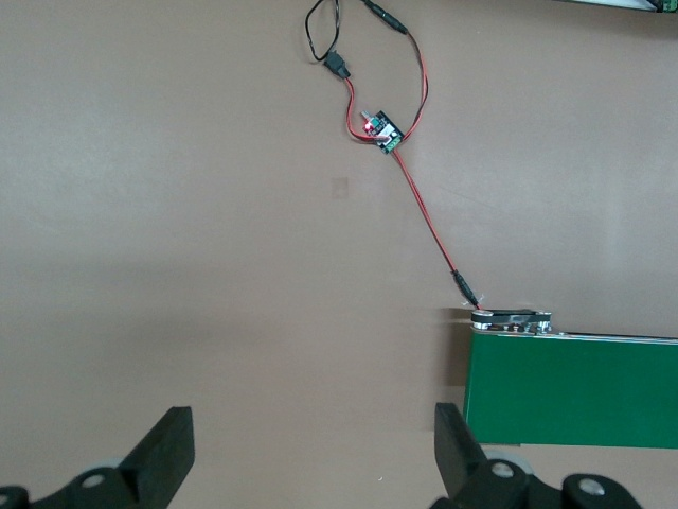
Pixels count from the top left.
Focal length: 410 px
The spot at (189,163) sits 553mm from the camera.
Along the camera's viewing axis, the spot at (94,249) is 557mm out.
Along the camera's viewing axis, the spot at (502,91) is 568mm out.
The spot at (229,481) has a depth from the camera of 605mm.
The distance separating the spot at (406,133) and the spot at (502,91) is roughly 147mm.
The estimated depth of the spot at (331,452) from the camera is 610mm.
